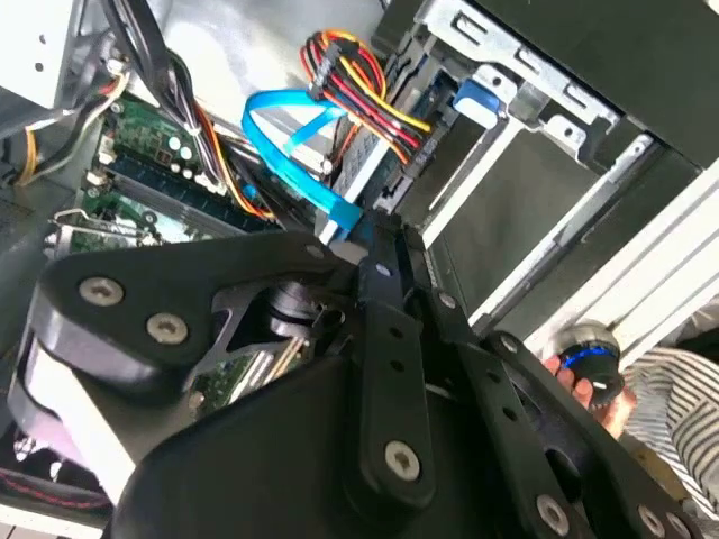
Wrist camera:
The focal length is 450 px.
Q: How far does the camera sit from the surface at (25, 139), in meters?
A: 0.319
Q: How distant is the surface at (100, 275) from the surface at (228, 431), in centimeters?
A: 3.4
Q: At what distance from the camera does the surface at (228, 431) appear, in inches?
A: 2.5
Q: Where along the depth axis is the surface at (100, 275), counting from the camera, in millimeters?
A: 73
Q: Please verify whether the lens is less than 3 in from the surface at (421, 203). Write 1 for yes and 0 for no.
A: 0
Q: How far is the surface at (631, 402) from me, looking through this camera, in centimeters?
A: 43.2
